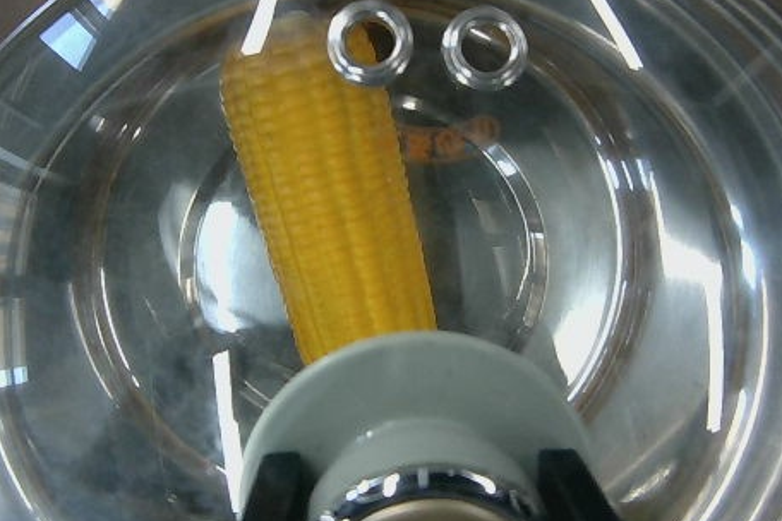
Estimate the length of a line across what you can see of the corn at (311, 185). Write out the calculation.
True span ≈ 4.6 cm
Opposite edges: (252, 202), (399, 161)
Span in the image = √((399 - 252)² + (202 - 161)²) = 153 px
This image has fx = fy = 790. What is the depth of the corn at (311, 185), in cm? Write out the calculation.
Depth = focal length × true span / span in the image = 790 × 4.6 / 153 = 23.8 cm
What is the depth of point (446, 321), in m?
0.293
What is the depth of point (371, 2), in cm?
19.9
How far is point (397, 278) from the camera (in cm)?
24.1
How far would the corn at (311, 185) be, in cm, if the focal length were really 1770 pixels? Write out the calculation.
Depth = focal length × true span / span in the image = 1770 × 4.6 / 153 = 53.2 cm
